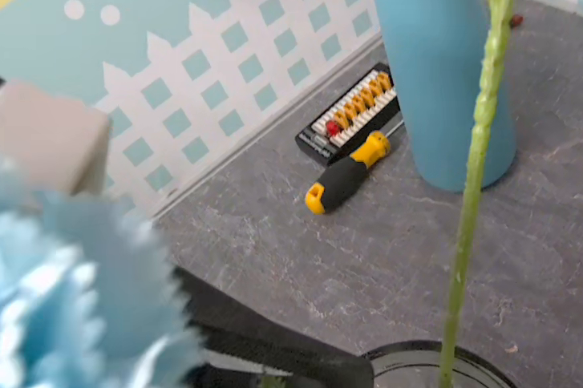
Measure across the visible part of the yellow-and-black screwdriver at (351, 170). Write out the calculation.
Real size ~ 11.1 cm
Edge pixels: (308, 208), (389, 138)
Apparent size = sqrt((389 - 308)**2 + (208 - 138)**2) = 107 px
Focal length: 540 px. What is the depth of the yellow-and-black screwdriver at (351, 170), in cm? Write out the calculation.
Distance from the camera = focal length * real size / apparent size = 540 * 11.1 / 107 = 56.0 cm
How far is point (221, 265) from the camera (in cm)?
57.1
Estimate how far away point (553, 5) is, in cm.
69.3
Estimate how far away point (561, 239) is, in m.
0.457
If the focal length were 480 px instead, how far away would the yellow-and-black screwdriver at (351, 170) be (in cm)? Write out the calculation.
Distance from the camera = focal length * real size / apparent size = 480 * 11.1 / 107 = 49.8 cm
